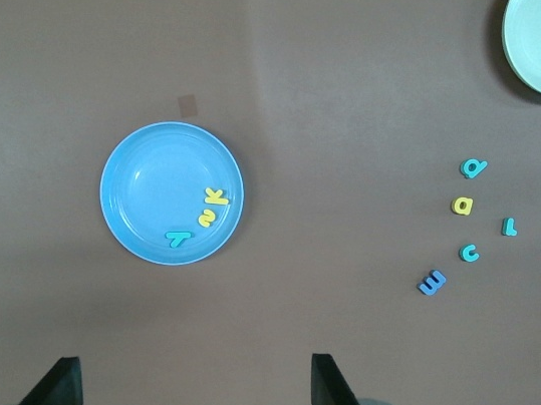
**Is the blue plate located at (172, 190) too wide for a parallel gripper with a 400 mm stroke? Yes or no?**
No.

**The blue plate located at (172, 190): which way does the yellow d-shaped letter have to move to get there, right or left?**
Left.

